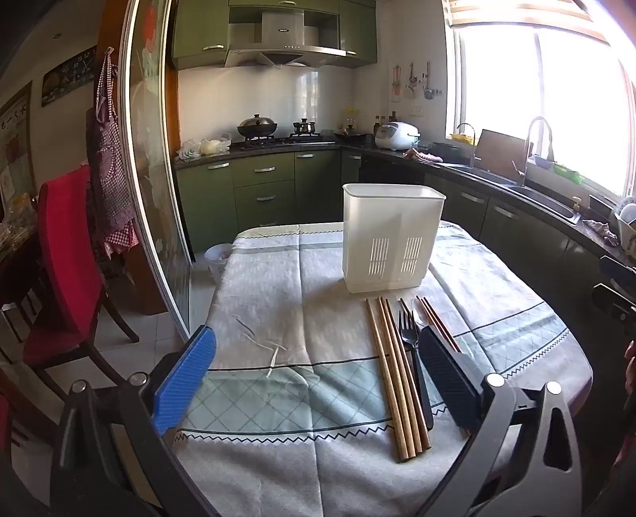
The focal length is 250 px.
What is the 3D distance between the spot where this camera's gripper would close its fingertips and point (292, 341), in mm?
188

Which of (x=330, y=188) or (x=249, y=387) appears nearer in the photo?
(x=249, y=387)

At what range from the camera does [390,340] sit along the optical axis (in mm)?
297

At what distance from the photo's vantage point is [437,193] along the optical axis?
1.077 ft

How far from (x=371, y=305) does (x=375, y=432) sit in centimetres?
19.6

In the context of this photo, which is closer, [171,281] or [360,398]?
[360,398]

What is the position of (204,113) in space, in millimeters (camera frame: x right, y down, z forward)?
(-980, -1303, 1713)

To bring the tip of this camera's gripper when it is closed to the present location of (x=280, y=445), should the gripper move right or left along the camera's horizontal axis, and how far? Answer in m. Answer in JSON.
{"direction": "left", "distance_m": 0.033}

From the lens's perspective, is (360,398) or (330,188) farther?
(330,188)

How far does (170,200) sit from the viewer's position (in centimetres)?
135.5

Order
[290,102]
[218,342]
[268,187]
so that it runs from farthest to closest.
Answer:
1. [290,102]
2. [268,187]
3. [218,342]

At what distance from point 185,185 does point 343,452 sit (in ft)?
5.81

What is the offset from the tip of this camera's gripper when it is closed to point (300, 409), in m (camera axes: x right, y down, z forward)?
(-0.016, 0.121, 0.091)

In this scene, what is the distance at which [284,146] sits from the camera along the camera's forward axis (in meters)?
1.69

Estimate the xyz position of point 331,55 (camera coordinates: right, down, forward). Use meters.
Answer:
(0.129, -1.673, 1.472)

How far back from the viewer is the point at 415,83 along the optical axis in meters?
1.50

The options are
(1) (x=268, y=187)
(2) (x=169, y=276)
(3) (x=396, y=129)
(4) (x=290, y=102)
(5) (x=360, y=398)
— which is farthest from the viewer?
(4) (x=290, y=102)

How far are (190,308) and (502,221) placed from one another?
1711mm

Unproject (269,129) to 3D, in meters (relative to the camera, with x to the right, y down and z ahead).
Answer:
(-0.368, -1.035, 1.717)

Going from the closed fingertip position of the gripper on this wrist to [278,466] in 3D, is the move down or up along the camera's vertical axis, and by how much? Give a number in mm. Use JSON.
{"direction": "down", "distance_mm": 154}

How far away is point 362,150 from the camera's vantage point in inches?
62.19

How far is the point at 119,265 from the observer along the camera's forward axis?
150.1 centimetres

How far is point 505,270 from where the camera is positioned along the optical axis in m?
0.43

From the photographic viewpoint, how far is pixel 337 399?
0.761 ft

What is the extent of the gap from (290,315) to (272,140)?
1837mm

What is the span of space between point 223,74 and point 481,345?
8.041ft

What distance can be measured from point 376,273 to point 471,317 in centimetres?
17.4
